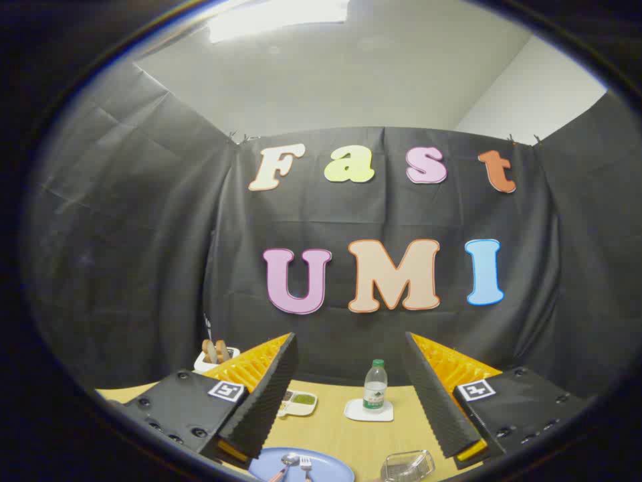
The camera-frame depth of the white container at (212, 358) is 0.48 m.
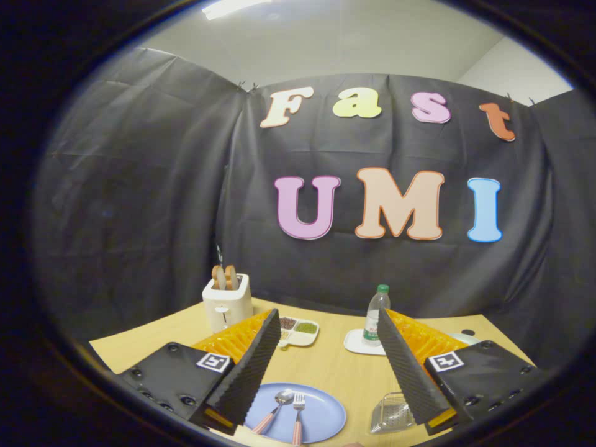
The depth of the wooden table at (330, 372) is 0.35 m.
